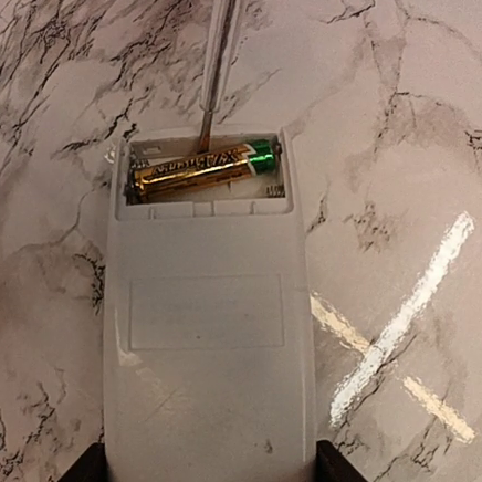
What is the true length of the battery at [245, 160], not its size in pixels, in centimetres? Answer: 4.6
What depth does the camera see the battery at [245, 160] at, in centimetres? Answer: 10.6
